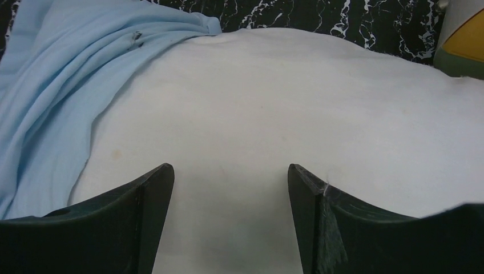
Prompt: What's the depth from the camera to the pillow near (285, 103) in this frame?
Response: Depth: 7.3 inches.

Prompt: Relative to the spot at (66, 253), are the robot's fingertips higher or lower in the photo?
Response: In the photo, the robot's fingertips appear higher than the spot at (66, 253).

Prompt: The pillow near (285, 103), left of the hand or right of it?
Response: I'd say right.

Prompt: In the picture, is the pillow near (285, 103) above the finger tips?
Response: Yes.

